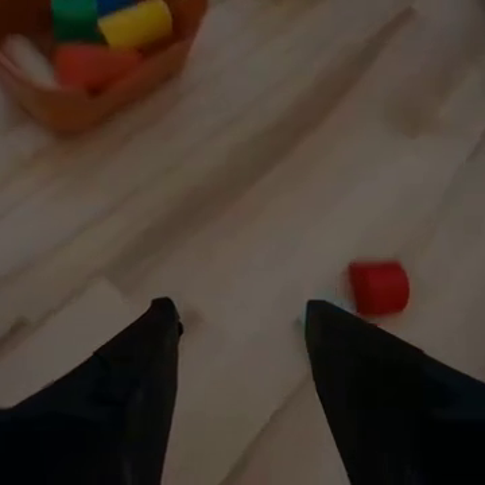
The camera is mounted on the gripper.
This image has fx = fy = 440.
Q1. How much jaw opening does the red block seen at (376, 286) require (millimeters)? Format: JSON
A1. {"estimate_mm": 38}

